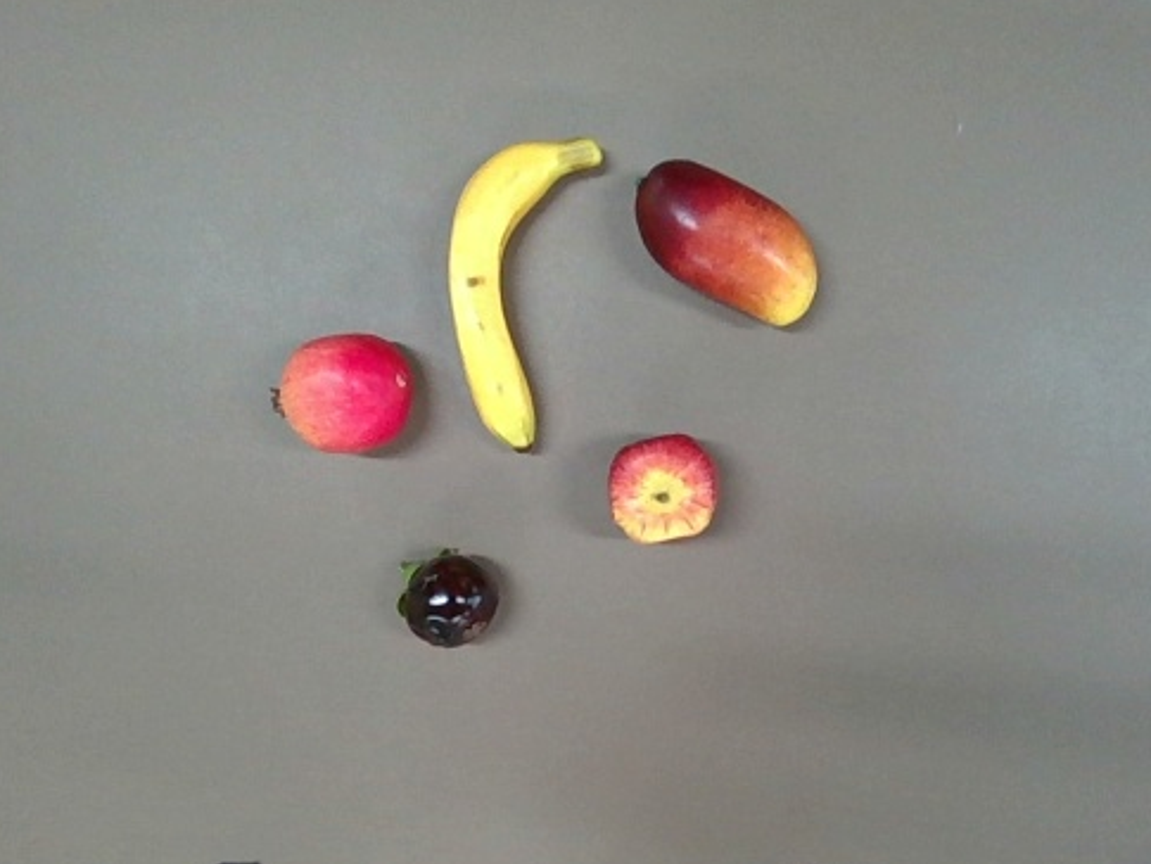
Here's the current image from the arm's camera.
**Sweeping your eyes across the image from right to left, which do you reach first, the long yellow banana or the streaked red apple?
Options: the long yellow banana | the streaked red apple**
the streaked red apple

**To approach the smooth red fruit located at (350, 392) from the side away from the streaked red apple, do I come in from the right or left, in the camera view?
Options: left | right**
left

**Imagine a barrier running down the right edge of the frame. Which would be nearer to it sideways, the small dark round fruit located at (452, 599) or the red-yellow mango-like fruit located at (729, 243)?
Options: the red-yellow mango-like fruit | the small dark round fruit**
the red-yellow mango-like fruit

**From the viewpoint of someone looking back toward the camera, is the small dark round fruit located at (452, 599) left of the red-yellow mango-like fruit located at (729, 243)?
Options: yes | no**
no

